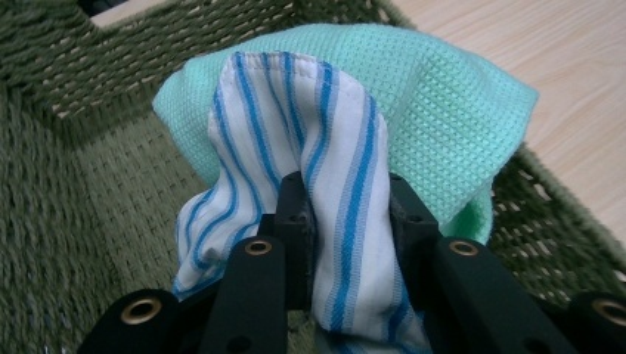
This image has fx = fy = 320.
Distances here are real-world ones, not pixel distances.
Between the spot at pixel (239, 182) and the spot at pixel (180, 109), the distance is 4 cm.
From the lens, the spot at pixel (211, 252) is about 10 cm away.
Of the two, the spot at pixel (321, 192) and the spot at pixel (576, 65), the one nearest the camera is the spot at pixel (321, 192).
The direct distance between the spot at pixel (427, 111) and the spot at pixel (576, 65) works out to 31 cm.
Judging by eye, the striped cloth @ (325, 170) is 8 cm from the camera.
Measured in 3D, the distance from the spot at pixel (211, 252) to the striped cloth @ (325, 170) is 5 cm.
